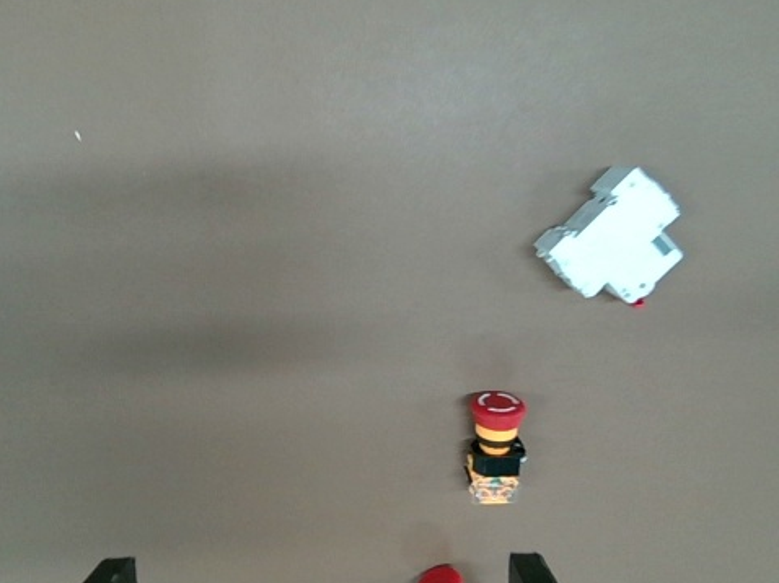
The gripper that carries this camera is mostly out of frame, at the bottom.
Which direction, left or right, aligns the end effector with the white plastic block at pixel (613, 248)?
a: left
b: right
=> b
